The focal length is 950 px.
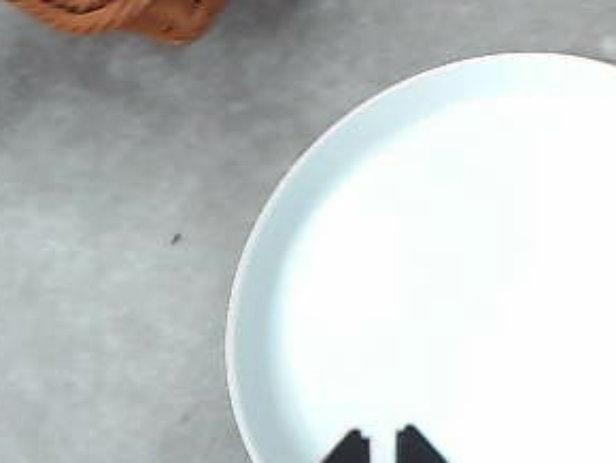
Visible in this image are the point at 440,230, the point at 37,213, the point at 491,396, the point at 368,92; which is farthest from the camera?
the point at 37,213

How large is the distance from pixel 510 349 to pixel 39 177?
241mm

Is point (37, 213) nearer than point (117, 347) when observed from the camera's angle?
No

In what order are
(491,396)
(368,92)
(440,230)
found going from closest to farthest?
(491,396) < (440,230) < (368,92)

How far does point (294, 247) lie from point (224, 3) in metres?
0.137

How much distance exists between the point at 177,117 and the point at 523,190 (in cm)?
16.6

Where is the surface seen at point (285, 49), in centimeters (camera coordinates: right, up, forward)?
(-1.0, 7.9, 41.6)

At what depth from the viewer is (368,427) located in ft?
1.069

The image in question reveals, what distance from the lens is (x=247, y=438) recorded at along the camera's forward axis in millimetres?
325

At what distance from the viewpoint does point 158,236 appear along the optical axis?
404 millimetres

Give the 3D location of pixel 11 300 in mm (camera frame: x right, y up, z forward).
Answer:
(-127, -30, 425)

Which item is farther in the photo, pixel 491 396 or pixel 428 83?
pixel 428 83

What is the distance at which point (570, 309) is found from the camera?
0.311 metres

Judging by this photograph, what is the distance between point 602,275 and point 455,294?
0.166ft

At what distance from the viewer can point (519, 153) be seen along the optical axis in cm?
34.0

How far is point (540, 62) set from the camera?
1.102ft

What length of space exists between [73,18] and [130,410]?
155 mm

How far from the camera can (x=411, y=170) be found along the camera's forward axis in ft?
1.171

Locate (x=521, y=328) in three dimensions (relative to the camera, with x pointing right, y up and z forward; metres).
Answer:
(0.071, -0.032, 0.316)

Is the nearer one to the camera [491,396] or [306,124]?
[491,396]

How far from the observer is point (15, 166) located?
0.457 meters

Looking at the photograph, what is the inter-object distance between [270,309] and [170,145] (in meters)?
0.104

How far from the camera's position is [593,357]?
0.301 m
